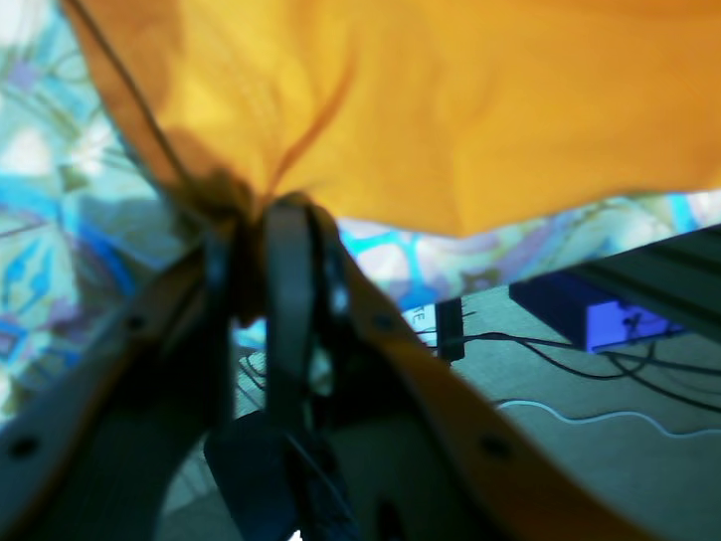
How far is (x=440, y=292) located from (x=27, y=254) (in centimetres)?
12.0

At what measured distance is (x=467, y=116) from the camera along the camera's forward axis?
0.482ft

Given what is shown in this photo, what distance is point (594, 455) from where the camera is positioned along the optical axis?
1.222 metres

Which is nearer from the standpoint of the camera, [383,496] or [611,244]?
[383,496]

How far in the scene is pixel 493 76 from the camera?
0.147 metres

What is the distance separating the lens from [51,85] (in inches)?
5.09

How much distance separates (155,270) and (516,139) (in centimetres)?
10.9

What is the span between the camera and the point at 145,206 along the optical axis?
143mm

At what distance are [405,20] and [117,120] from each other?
0.077 metres

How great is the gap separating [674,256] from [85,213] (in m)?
0.333

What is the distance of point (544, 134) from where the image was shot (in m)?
0.165

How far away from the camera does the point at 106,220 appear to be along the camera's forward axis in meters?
0.142

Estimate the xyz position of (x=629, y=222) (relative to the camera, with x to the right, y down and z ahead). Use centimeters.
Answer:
(8.0, -1.5, 17.9)

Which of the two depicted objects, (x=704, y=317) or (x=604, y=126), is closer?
(x=604, y=126)

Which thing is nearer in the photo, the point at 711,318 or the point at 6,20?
the point at 6,20

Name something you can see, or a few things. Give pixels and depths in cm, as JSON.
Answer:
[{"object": "orange cloth", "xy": [470, 64], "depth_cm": 14.4}]

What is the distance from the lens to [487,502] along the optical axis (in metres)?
0.059

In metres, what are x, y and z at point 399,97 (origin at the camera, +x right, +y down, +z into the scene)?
(0.009, -0.043, 0.140)
